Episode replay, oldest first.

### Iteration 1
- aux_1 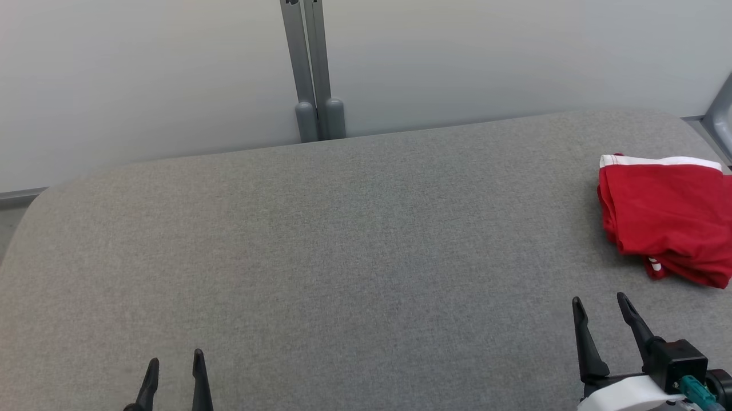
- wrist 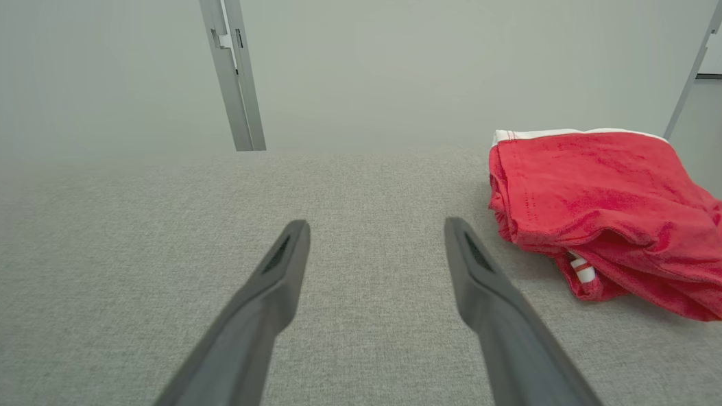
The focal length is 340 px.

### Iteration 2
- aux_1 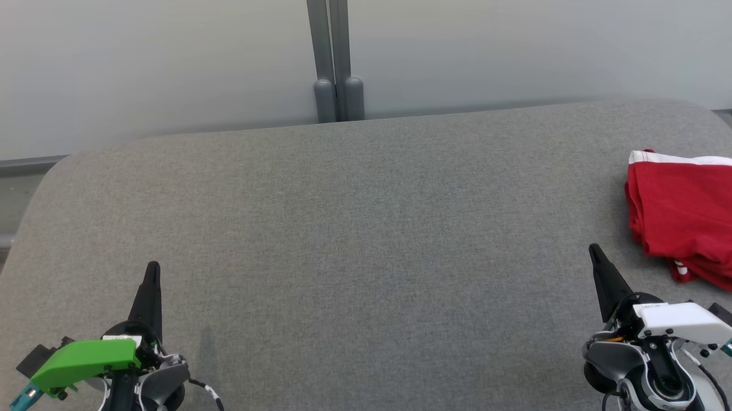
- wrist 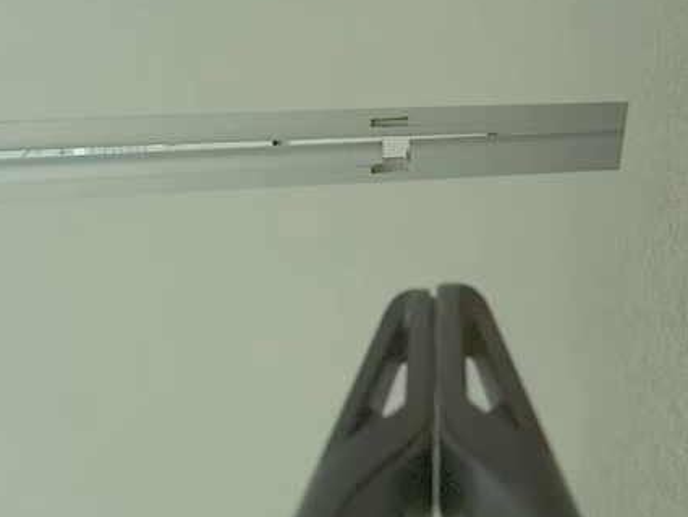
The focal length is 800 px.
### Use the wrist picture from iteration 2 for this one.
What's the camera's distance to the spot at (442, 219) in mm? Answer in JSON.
{"result_mm": 798}

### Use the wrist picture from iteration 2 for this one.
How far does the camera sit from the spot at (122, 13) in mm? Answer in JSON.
{"result_mm": 698}

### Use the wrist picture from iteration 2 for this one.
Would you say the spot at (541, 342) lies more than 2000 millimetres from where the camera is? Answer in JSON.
{"result": false}

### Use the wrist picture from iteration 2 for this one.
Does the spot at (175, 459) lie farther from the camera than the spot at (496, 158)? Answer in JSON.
{"result": true}

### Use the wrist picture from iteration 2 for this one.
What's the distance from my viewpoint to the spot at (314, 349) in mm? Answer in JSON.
{"result_mm": 896}

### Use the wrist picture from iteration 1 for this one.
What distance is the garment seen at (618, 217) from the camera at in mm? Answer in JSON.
{"result_mm": 210}

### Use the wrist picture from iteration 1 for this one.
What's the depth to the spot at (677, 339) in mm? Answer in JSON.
{"result_mm": 206}

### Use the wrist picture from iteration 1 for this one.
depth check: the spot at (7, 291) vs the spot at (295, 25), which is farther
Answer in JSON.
{"result": "spot at (295, 25)"}

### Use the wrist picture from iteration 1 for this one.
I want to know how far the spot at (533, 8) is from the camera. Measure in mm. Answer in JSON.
{"result_mm": 636}

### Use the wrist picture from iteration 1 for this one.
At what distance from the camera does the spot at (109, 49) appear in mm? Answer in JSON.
{"result_mm": 692}

